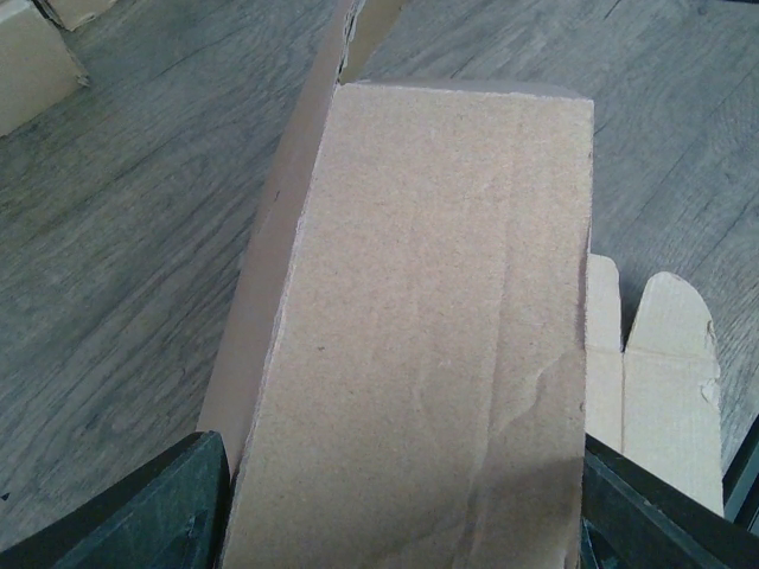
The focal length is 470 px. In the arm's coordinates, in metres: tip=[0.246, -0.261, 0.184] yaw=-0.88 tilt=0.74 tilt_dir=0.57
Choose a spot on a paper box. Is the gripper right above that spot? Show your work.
Paper box: pixel (396, 390)
Going straight down, the gripper lands at: (387, 457)
Error right in the picture ~ 0.000 m
Error up in the picture ~ 0.012 m
Picture right, in the arm's axes = (cos(yaw), sin(yaw)) = (cos(-0.88), sin(-0.88)) = (0.637, -0.771)
Picture up, in the arm's axes = (-sin(yaw), cos(yaw)) = (0.771, 0.637)
Move = error right * picture right + error up * picture up = 0.000 * (0.637, -0.771) + 0.012 * (0.771, 0.637) = (0.009, 0.008) m
Goal = tip + move = (0.246, -0.261) + (0.009, 0.008) = (0.255, -0.253) m
Distance to move = sqrt(0.009**2 + 0.008**2) = 0.012 m
Lined up (within 0.02 m)? 0.012 < 0.02, so yes
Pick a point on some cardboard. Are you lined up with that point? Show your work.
Cardboard: pixel (40, 71)
Going straight down, the gripper lands at: (387, 457)
Error right in the picture ~ -0.190 m
Error up in the picture ~ 0.211 m
Picture right, in the arm's axes = (cos(yaw), sin(yaw)) = (cos(-0.88), sin(-0.88)) = (0.637, -0.771)
Picture up, in the arm's axes = (-sin(yaw), cos(yaw)) = (0.771, 0.637)
Move = error right * picture right + error up * picture up = -0.190 * (0.637, -0.771) + 0.211 * (0.771, 0.637) = (0.042, 0.281) m
Goal = tip + move = (0.246, -0.261) + (0.042, 0.281) = (0.288, 0.020) m
Distance to move = sqrt(0.042**2 + 0.281**2) = 0.284 m
Lined up (within 0.02 m)? 0.284 >= 0.02, so no
